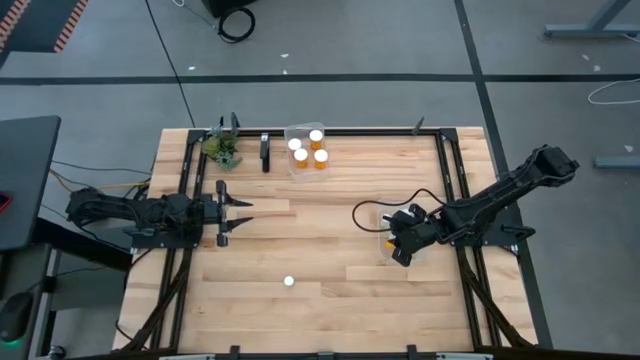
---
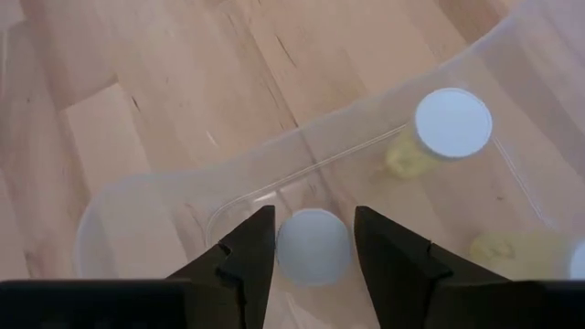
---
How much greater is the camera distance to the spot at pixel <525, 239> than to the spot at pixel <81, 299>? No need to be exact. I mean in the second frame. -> 12cm
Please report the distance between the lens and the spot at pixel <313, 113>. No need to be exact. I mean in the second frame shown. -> 18cm
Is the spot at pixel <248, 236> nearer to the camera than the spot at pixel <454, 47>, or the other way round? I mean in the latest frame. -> The spot at pixel <248, 236>
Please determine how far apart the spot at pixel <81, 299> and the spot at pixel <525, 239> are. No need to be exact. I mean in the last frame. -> 19cm
